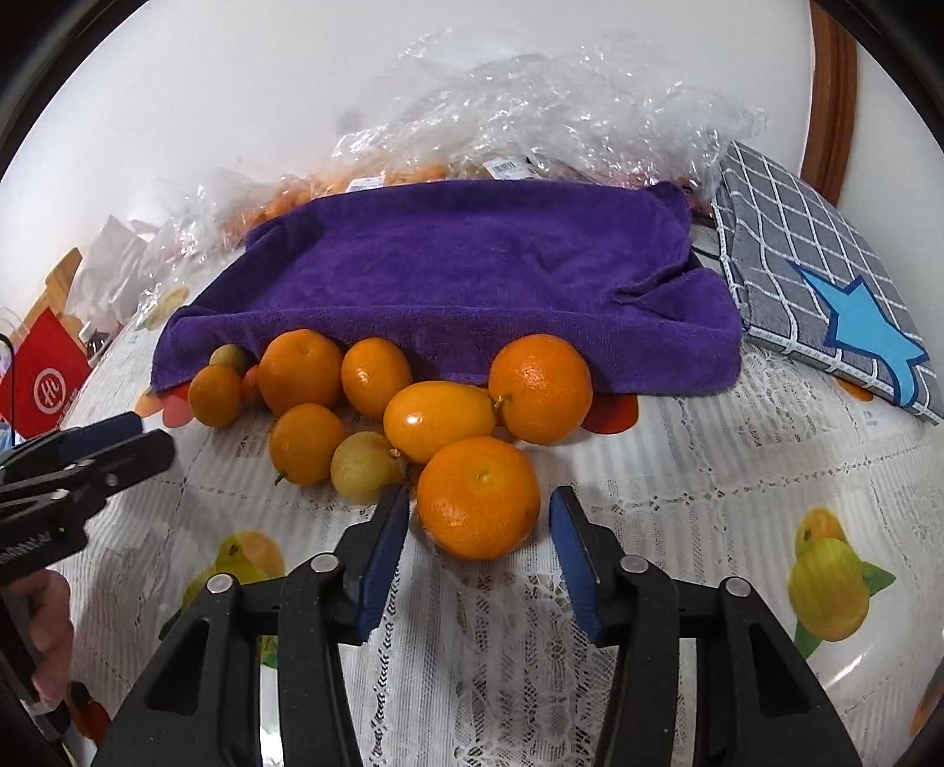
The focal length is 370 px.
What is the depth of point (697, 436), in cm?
13.9
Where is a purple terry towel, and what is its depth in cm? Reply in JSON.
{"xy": [472, 266], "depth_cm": 23.3}
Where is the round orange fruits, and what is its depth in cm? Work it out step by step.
Pixel: (378, 413)
Endpoints: (351, 404), (396, 345)
Span in the image = sqrt((396 - 351)**2 + (404 - 345)**2) = 74 px
Actual span ~ 3.2 cm
Depth = focal length * actual span / span in the image = 370 * 3.2 / 74 = 16.0 cm
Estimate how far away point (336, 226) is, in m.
0.303
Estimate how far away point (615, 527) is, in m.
0.118
